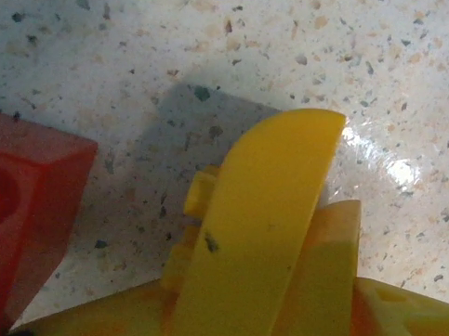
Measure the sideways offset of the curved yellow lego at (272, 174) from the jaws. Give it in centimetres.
From here, 0.1 centimeters right.
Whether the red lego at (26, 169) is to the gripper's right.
no
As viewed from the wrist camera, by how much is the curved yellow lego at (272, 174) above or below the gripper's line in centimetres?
About 4.0 centimeters up.
